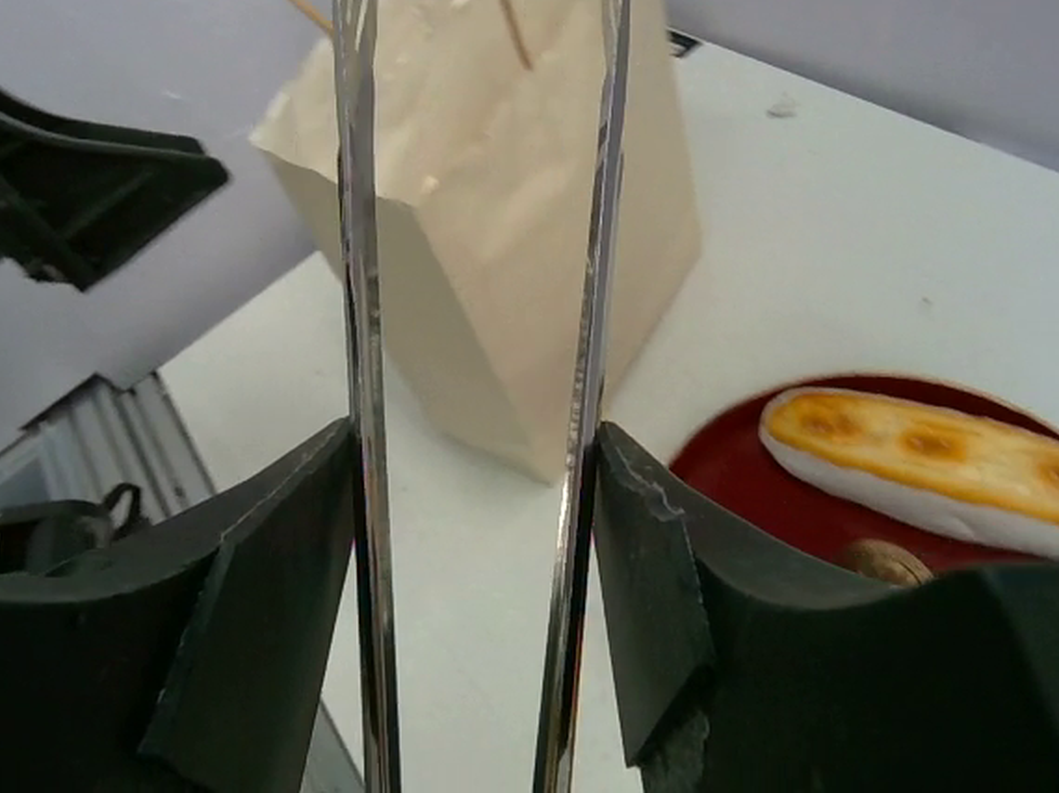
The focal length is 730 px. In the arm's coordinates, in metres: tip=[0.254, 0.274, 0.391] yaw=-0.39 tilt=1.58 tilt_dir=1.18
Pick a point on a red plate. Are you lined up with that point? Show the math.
Red plate: at (725, 463)
Where the gripper would land if it went straight down: (677, 771)
Gap right in the picture ~ 0.062 m
Gap up in the picture ~ 0.192 m
Picture right, in the arm's axes = (cos(yaw), sin(yaw)) = (cos(-0.39), sin(-0.39)) = (0.925, -0.380)
Picture up, in the arm's axes = (-sin(yaw), cos(yaw)) = (0.380, 0.925)
Move = gap right * picture right + gap up * picture up = 0.062 * (0.925, -0.380) + 0.192 * (0.380, 0.925) = (0.130, 0.154) m
Target = tip + move = (0.254, 0.274) + (0.130, 0.154) = (0.384, 0.428) m
Length of the move = sqrt(0.130**2 + 0.154**2) = 0.202 m
Lined up (within 0.02 m)? 0.202 >= 0.02, so no
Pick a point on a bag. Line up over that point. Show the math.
Bag: at (491, 45)
Where the gripper would land if it went straight down: (677, 771)
Gap right in the picture ~ -0.038 m
Gap up in the picture ~ 0.382 m
Picture right, in the arm's axes = (cos(yaw), sin(yaw)) = (cos(-0.39), sin(-0.39)) = (0.925, -0.380)
Picture up, in the arm's axes = (-sin(yaw), cos(yaw)) = (0.380, 0.925)
Move = gap right * picture right + gap up * picture up = -0.038 * (0.925, -0.380) + 0.382 * (0.380, 0.925) = (0.110, 0.368) m
Target = tip + move = (0.254, 0.274) + (0.110, 0.368) = (0.364, 0.642) m
Length of the move = sqrt(0.110**2 + 0.368**2) = 0.384 m
Lined up before the move (within 0.02 m)? 0.384 >= 0.02, so no
